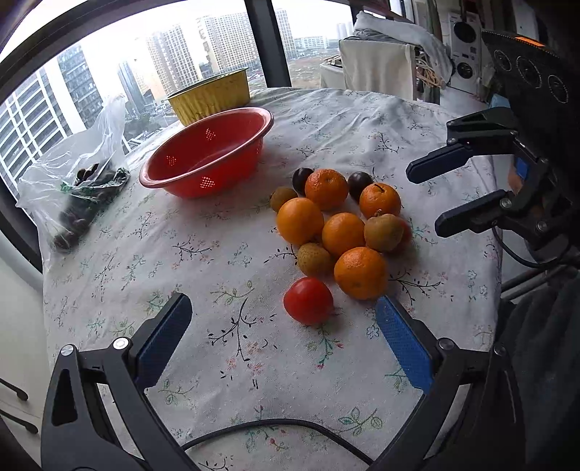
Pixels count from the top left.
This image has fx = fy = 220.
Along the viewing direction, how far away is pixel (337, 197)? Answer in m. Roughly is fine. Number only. 0.19
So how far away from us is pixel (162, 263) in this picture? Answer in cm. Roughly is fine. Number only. 21
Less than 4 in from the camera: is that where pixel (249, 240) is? Nope.
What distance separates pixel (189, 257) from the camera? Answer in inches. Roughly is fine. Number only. 8
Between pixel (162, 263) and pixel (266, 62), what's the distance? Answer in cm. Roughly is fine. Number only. 96
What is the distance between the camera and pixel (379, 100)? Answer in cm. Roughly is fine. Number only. 37
